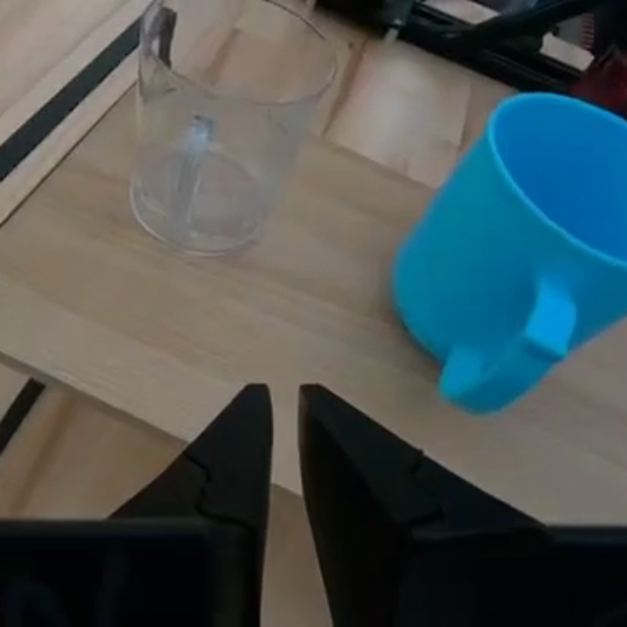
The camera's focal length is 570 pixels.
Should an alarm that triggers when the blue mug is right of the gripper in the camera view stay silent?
No
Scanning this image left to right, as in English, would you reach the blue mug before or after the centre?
After
